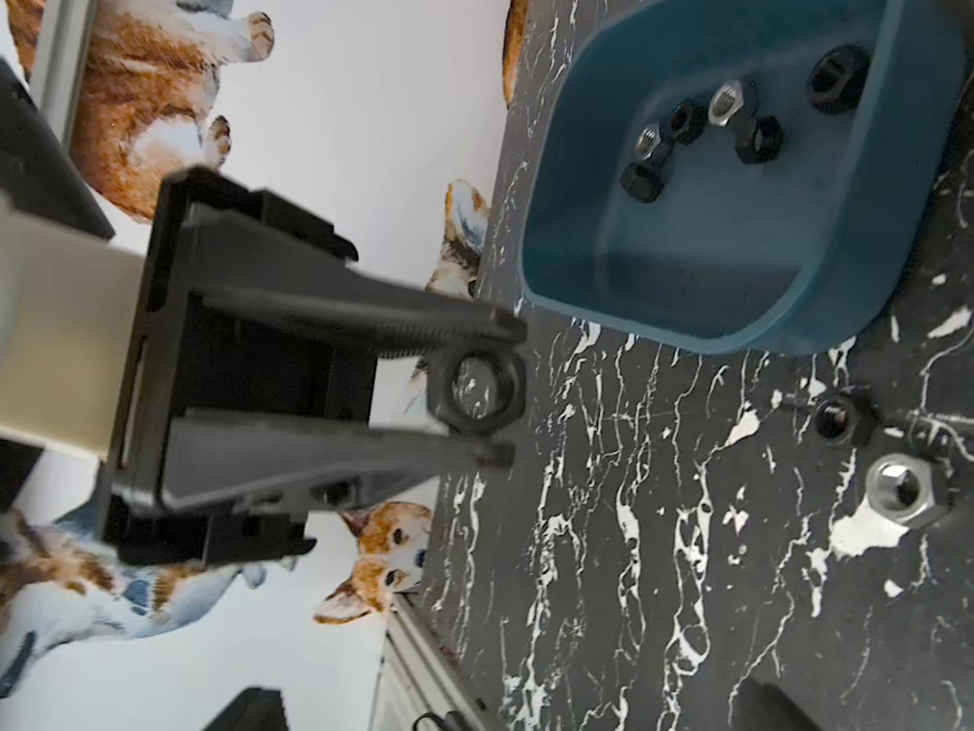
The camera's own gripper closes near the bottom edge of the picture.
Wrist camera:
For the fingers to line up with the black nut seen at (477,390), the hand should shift 0.01 meters left.
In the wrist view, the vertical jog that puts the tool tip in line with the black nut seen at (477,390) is 0.02 meters up.
